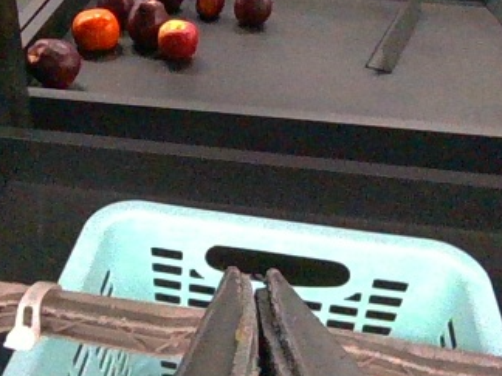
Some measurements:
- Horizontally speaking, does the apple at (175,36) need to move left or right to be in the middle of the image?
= right
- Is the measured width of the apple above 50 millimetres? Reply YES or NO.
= YES
